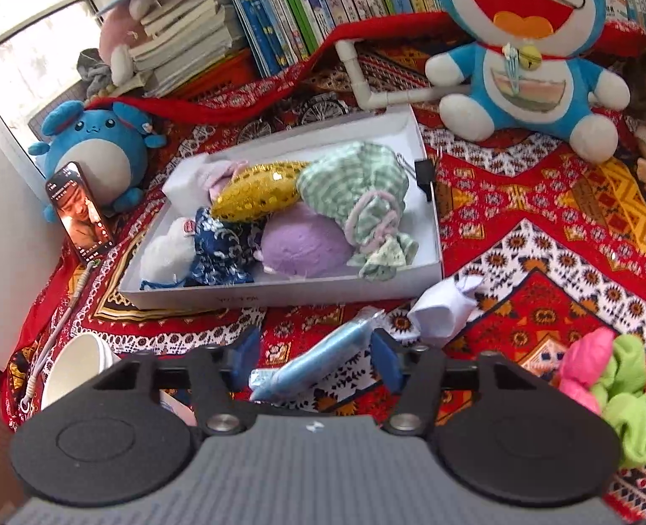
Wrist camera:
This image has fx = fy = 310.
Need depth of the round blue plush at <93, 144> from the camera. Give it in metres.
Somewhere near 0.381 metres.
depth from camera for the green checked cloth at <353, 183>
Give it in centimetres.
I'd estimate 20.0 centimetres.
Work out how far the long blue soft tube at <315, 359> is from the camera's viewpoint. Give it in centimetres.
I'd say 16.0 centimetres.
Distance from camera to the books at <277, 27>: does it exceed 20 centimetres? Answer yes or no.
Yes
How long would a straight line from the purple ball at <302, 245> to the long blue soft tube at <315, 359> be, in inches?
About 3.4 inches.
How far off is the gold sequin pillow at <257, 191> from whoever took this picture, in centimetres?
22.6 centimetres from the camera.
